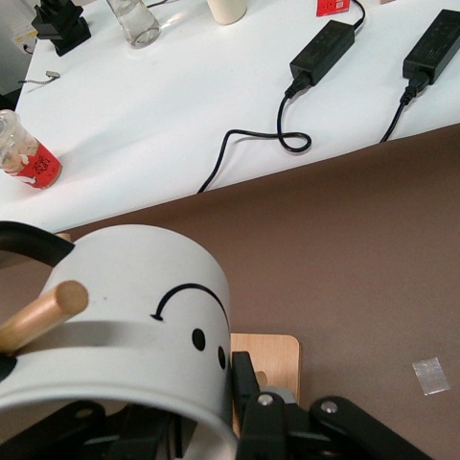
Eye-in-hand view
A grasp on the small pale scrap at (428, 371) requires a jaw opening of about 2.5 centimetres.
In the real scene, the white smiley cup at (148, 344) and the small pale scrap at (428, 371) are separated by 33.2 centimetres, point to point.
